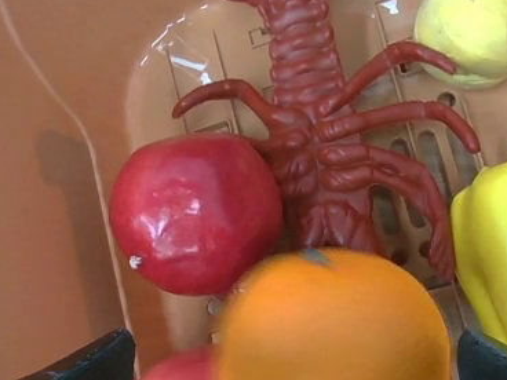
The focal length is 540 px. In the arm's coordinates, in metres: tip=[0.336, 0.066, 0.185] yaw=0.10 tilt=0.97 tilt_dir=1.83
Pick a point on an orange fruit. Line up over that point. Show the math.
Orange fruit: pixel (332, 368)
Spot straight below the gripper: (319, 338)
Error right in the picture ≈ 0.004 m
Error up in the picture ≈ -0.010 m
Picture right, in the arm's axes = (cos(yaw), sin(yaw)) = (cos(0.10), sin(0.10)) = (0.995, 0.100)
Picture up, in the arm's axes = (-sin(yaw), cos(yaw)) = (-0.100, 0.995)
Move = error right × picture right + error up × picture up = 0.004 × (0.995, 0.100) + (-0.010) × (-0.100, 0.995) = (0.005, -0.010) m
Goal = tip + move = (0.336, 0.066) + (0.005, -0.010) = (0.341, 0.056) m
Distance to move = √(0.005² + (-0.010)²) = 0.011 m
Lined up already (within 0.02 m)? 0.011 < 0.02, so yes
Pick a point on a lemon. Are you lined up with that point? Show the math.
Lemon: pixel (484, 13)
Spot straight below the gripper: (319, 338)
Error right in the picture ≈ 0.062 m
Error up in the picture ≈ 0.141 m
Picture right, in the arm's axes = (cos(yaw), sin(yaw)) = (cos(0.10), sin(0.10)) = (0.995, 0.100)
Picture up, in the arm's axes = (-sin(yaw), cos(yaw)) = (-0.100, 0.995)
Move = error right × picture right + error up × picture up = 0.062 × (0.995, 0.100) + 0.141 × (-0.100, 0.995) = (0.048, 0.146) m
Goal = tip + move = (0.336, 0.066) + (0.048, 0.146) = (0.384, 0.212) m
Distance to move = √(0.048² + 0.146²) = 0.154 m
Lined up (within 0.02 m)? 0.154 ≥ 0.02, so no
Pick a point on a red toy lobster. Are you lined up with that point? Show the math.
Red toy lobster: pixel (307, 65)
Spot straight below the gripper: (319, 338)
Error right in the picture ≈ -0.021 m
Error up in the picture ≈ 0.133 m
Picture right, in the arm's axes = (cos(yaw), sin(yaw)) = (cos(0.10), sin(0.10)) = (0.995, 0.100)
Picture up, in the arm's axes = (-sin(yaw), cos(yaw)) = (-0.100, 0.995)
Move = error right × picture right + error up × picture up = -0.021 × (0.995, 0.100) + 0.133 × (-0.100, 0.995) = (-0.034, 0.130) m
Goal = tip + move = (0.336, 0.066) + (-0.034, 0.130) = (0.302, 0.196) m
Distance to move = √((-0.034)² + 0.130²) = 0.134 m
Lined up (within 0.02 m)? 0.134 ≥ 0.02, so no
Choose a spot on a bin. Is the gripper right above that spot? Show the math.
Bin: pixel (4, 216)
Spot straight below the gripper: (319, 338)
Error right in the picture ≈ -0.135 m
Error up in the picture ≈ 0.048 m
Picture right, in the arm's axes = (cos(yaw), sin(yaw)) = (cos(0.10), sin(0.10)) = (0.995, 0.100)
Picture up, in the arm's axes = (-sin(yaw), cos(yaw)) = (-0.100, 0.995)
Move = error right × picture right + error up × picture up = -0.135 × (0.995, 0.100) + 0.048 × (-0.100, 0.995) = (-0.139, 0.034) m
Goal = tip + move = (0.336, 0.066) + (-0.139, 0.034) = (0.197, 0.100) m
Distance to move = √((-0.139)² + 0.034²) = 0.143 m
Lined up (within 0.02 m)? 0.143 ≥ 0.02, so no
